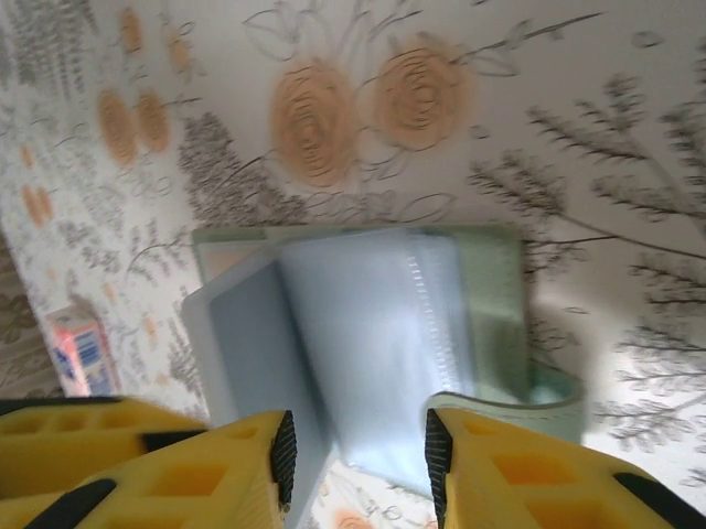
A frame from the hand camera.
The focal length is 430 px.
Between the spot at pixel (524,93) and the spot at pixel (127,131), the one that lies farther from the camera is the spot at pixel (127,131).
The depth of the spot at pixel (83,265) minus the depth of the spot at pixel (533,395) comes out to 220mm.
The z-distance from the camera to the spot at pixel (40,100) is 287mm.
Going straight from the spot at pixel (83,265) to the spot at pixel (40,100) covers 123mm.
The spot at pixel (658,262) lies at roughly 93mm from the camera.
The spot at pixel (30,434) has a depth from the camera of 115mm.
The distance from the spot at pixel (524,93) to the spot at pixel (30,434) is 154mm.
